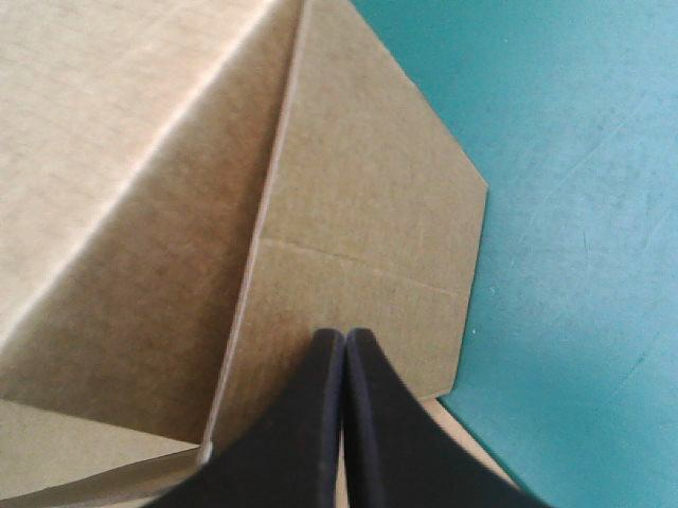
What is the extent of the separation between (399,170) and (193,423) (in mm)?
89

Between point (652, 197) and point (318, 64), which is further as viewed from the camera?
point (652, 197)

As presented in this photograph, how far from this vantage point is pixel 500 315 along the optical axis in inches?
9.91

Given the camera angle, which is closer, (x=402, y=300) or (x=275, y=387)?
(x=275, y=387)

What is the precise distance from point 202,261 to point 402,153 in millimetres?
77

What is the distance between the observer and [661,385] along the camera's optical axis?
0.726 ft

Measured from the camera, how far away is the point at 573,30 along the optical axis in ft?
0.86

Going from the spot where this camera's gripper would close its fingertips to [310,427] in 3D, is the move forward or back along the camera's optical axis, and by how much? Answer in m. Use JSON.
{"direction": "back", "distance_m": 0.044}

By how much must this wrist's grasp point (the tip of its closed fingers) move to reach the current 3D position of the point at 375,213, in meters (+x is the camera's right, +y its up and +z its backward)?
(0.009, 0.037, -0.023)

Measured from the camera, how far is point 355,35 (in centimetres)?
11.9

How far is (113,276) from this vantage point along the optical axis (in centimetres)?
8.4

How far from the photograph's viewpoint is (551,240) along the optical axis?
24.9 cm

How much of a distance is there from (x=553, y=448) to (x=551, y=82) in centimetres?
17.3

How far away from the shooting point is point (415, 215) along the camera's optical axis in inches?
6.82

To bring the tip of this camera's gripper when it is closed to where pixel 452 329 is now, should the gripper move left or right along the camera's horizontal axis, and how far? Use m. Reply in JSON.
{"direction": "right", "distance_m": 0.051}

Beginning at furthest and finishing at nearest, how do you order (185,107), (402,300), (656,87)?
(656,87), (402,300), (185,107)

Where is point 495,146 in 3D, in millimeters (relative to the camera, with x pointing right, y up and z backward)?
(80, 42, -267)

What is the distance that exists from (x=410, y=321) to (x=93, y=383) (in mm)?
120

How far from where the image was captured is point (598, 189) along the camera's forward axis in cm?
24.5

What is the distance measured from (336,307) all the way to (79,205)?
0.07m

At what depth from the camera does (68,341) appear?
80 millimetres

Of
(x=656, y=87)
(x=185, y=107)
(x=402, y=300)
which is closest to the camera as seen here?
(x=185, y=107)

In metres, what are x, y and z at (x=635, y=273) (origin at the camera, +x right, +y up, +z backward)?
(0.131, -0.020, -0.233)

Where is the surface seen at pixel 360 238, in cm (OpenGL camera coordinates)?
(0.6, -0.2, -14.0)

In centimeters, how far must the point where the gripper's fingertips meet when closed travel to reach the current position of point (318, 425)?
4.4

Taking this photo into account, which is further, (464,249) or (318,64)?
(464,249)
